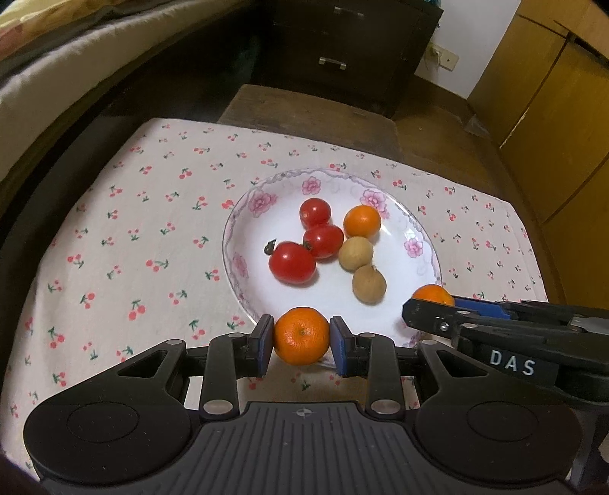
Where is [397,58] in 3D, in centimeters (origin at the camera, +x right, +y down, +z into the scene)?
(31.0, -65.8, 73.8)

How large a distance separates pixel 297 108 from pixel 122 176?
28.0cm

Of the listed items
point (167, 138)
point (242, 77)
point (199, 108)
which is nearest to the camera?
point (167, 138)

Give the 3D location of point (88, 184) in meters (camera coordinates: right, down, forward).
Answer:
(-0.229, -0.078, 0.232)

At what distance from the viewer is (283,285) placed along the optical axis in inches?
8.74

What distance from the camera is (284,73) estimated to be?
0.839 meters

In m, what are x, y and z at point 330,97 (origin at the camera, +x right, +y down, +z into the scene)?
(0.098, -0.575, 0.908)

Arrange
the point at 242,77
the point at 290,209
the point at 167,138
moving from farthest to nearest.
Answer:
the point at 242,77 → the point at 167,138 → the point at 290,209

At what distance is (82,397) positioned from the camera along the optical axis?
51mm

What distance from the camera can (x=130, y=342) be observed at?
0.570ft

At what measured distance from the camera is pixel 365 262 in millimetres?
232

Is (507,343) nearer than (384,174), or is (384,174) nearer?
(507,343)

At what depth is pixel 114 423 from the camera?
0.150 ft

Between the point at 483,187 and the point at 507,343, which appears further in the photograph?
the point at 483,187

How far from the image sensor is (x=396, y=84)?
82.4 centimetres

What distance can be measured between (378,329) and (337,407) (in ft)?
0.544

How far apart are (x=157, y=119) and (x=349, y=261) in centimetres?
31.1

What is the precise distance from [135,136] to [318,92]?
2.600ft

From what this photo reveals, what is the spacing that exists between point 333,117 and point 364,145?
7.6 centimetres

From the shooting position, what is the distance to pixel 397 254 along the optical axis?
0.261 m

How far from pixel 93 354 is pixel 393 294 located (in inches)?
9.85

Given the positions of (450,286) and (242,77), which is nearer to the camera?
(450,286)

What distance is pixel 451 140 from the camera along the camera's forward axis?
1.028 m
